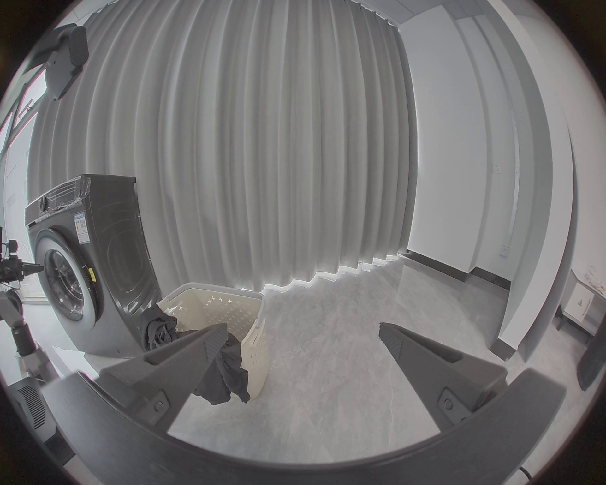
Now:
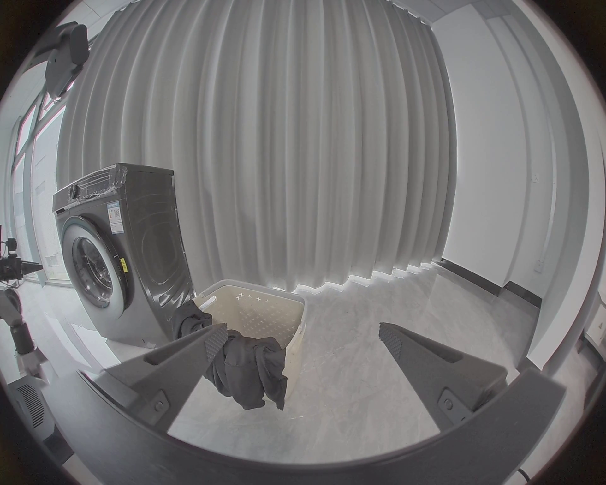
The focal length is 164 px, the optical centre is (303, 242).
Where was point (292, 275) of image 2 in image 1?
[258, 276]
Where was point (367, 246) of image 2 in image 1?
[330, 243]
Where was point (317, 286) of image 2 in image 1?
[285, 284]
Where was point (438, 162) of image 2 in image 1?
[398, 158]
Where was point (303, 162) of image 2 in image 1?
[263, 164]
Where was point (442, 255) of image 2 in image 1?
[407, 246]
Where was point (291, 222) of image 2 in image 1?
[252, 223]
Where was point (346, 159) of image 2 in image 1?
[305, 159]
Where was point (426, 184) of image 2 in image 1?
[387, 180]
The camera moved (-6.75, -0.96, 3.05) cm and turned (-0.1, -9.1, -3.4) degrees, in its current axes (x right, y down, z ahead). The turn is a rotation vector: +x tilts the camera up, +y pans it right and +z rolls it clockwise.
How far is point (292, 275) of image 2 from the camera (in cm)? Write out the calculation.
Same point in image 1: (258, 276)
Lens distortion: small
Without the rotation = (258, 276) rotated by (0.1, 9.1, 3.4) degrees = (283, 273)
Disparity in x = 283 − 292 = -9 px, too small to triangulate
Estimated depth ≈ 104.6 cm
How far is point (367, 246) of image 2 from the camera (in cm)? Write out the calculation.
Same point in image 1: (330, 243)
Lens distortion: small
Without the rotation = (330, 243) rotated by (0.1, 9.1, 3.4) degrees = (358, 245)
Disparity in x = 358 − 367 = -9 px, too small to triangulate
Estimated depth ≈ 115.9 cm
